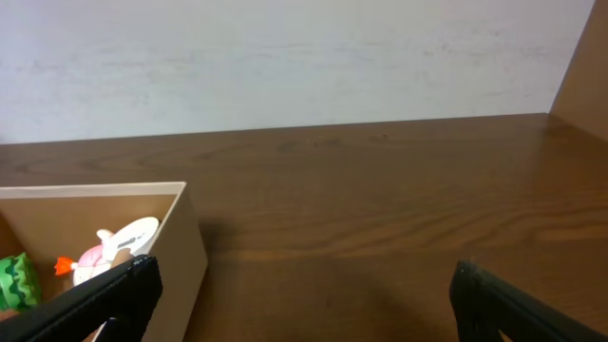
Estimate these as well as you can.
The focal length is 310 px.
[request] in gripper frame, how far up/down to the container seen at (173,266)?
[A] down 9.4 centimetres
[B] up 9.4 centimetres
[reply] A
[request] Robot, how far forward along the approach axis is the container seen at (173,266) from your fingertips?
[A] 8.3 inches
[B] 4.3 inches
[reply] B
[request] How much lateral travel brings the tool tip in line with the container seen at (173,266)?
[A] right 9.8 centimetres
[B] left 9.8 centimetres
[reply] B
